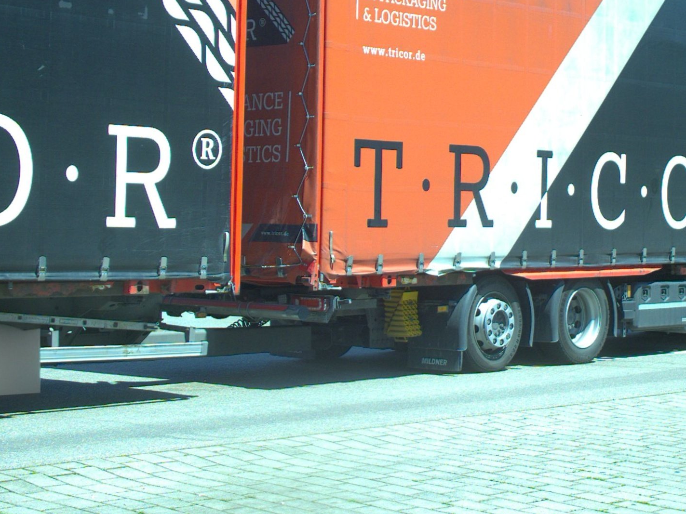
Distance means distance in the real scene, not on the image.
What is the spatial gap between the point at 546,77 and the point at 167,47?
4.56 m

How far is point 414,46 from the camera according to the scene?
13959mm

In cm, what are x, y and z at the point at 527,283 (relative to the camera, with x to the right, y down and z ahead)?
(171, 25, 1536)

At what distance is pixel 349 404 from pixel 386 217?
6.18 ft

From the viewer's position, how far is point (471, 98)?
14.5 m

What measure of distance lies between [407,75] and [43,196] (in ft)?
12.5

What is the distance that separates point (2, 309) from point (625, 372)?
614 centimetres

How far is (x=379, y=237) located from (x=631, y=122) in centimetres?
370

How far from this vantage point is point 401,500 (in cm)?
799

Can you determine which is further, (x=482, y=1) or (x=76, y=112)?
(x=482, y=1)

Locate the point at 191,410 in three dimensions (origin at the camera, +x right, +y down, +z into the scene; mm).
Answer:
(-1108, 1115, 12152)

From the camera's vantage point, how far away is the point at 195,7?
1219 centimetres

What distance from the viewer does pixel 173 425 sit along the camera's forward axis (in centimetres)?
1120

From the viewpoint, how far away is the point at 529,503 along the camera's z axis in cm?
792

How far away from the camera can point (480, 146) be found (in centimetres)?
1460

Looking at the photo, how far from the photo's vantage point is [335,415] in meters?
11.8

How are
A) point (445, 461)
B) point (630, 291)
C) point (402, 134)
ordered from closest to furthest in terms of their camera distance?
point (445, 461) → point (402, 134) → point (630, 291)

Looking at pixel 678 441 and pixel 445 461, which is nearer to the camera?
pixel 445 461

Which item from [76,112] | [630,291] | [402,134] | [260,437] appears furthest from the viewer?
[630,291]

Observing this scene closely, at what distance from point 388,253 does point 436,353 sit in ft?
4.19

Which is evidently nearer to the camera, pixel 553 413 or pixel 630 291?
pixel 553 413

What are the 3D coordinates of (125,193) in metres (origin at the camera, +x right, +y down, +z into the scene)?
(-1.55, -0.45, 11.81)

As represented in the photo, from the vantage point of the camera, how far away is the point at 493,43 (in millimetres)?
14704
